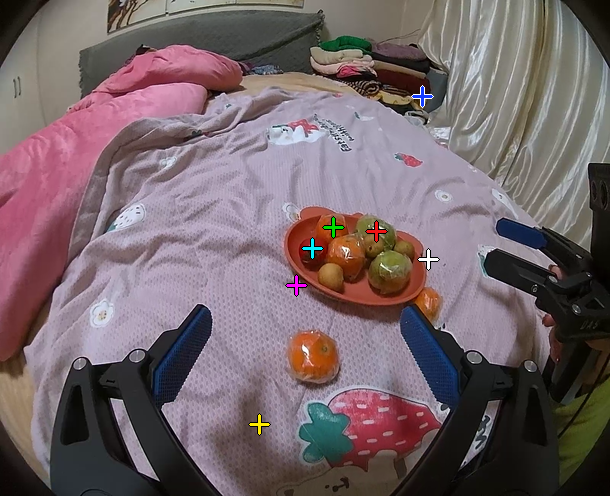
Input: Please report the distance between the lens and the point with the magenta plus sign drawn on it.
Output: ~22.4 cm
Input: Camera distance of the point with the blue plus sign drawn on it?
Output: ~143.6 cm
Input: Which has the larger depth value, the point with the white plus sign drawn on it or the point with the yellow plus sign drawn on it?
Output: the point with the white plus sign drawn on it
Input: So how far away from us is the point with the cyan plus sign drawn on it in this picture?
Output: ~23.5 cm
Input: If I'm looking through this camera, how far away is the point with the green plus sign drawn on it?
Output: ~25.4 cm
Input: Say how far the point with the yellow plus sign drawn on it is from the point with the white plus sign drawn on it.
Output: ~25.2 cm
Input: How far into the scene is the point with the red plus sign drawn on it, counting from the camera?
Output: ~25.3 cm
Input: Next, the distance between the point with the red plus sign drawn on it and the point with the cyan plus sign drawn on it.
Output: ~7.7 cm
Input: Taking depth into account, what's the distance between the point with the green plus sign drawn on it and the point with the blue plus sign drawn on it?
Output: ~190.1 cm
